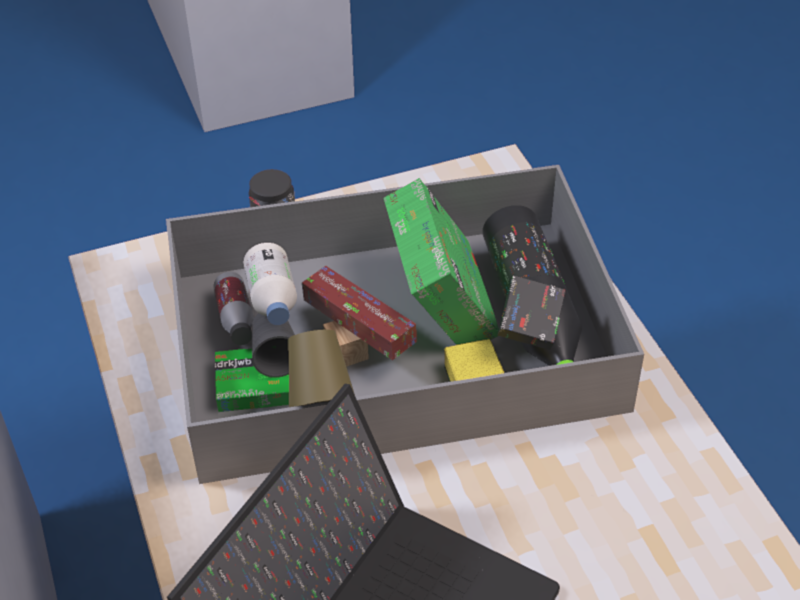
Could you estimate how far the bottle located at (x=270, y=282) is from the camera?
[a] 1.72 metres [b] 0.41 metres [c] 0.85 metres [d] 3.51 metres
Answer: [a] 1.72 metres
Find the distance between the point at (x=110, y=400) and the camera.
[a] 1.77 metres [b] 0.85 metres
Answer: [a] 1.77 metres
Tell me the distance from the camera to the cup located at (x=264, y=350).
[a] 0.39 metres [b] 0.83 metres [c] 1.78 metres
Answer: [c] 1.78 metres
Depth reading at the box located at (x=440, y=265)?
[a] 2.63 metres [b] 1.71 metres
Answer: [b] 1.71 metres
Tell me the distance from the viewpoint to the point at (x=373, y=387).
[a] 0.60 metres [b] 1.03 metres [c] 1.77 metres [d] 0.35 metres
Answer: [c] 1.77 metres
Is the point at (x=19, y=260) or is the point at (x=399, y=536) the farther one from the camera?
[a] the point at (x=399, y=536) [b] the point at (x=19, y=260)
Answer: [b] the point at (x=19, y=260)
